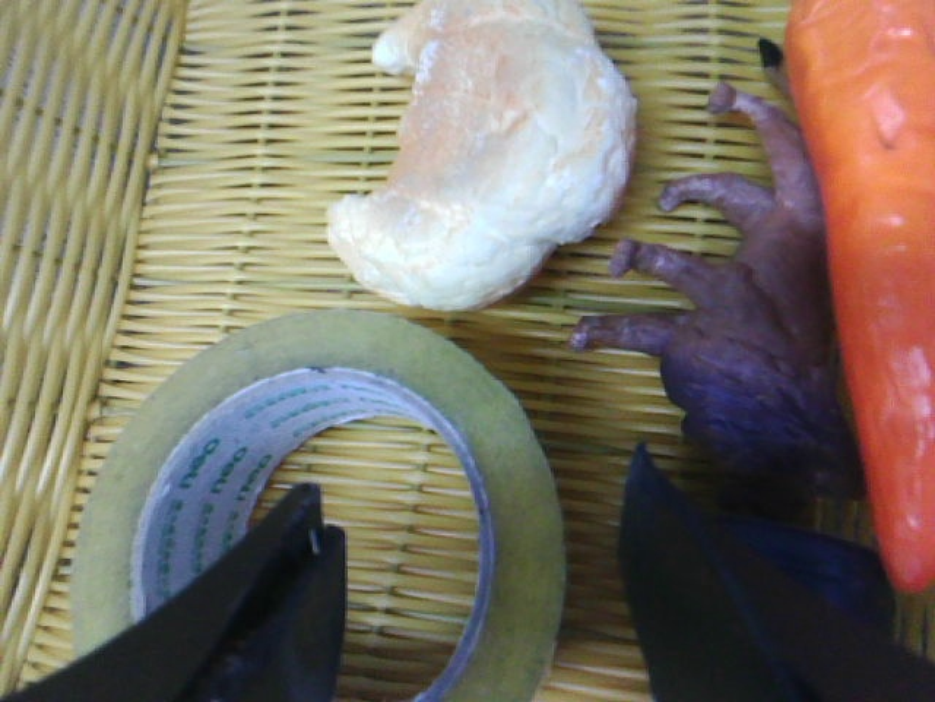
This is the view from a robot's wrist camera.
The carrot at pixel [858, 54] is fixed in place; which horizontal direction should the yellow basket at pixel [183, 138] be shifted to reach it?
right
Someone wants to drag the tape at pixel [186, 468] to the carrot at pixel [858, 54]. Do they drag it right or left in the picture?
right
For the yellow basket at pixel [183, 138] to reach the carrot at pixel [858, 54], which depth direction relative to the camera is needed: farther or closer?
closer
